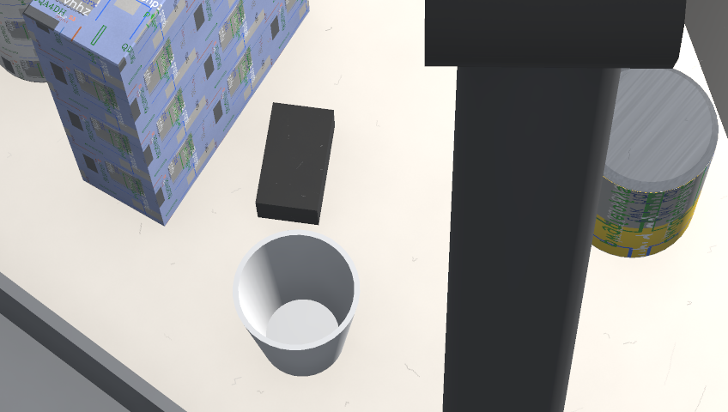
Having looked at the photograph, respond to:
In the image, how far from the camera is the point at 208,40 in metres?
1.169

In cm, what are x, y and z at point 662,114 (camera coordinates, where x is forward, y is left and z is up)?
(117.0, -15.7, 4.8)

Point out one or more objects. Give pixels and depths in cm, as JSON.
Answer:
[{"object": "cup", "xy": [297, 299], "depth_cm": 124.8}, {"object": "can", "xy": [654, 161], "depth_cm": 116.0}]

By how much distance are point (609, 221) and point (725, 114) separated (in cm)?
99.7

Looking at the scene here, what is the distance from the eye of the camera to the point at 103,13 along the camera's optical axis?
107.5 cm

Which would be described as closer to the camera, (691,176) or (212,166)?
(691,176)

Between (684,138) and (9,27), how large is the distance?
0.376 metres

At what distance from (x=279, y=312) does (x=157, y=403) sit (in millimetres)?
118

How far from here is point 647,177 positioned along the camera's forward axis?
1157mm

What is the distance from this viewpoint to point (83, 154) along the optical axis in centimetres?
123.3

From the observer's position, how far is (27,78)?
1.295m

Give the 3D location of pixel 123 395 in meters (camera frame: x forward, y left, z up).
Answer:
(1.198, 0.130, -0.102)

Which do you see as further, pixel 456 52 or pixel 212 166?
pixel 212 166

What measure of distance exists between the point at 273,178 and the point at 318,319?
84 mm

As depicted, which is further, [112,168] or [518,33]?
[112,168]

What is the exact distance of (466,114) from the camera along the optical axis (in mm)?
722

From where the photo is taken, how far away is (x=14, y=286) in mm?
1179

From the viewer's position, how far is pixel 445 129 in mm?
1288
